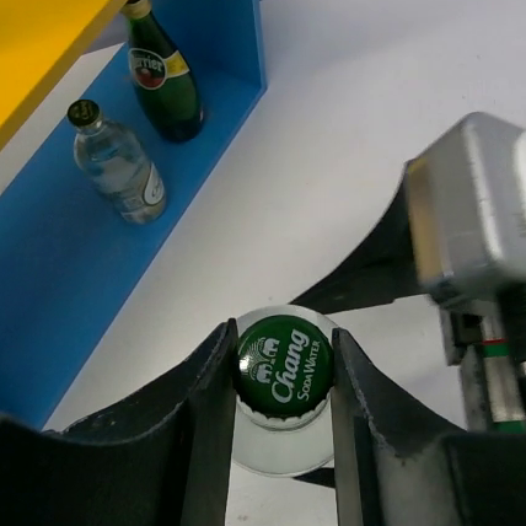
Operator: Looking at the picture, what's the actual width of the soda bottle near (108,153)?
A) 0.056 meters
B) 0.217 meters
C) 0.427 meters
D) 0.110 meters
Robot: A) 0.056 meters
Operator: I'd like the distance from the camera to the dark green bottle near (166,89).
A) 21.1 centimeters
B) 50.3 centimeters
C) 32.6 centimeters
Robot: B) 50.3 centimeters
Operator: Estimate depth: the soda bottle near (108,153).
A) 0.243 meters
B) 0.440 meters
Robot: B) 0.440 meters
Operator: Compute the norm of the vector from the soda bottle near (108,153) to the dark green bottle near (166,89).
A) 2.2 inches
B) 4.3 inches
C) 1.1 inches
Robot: B) 4.3 inches
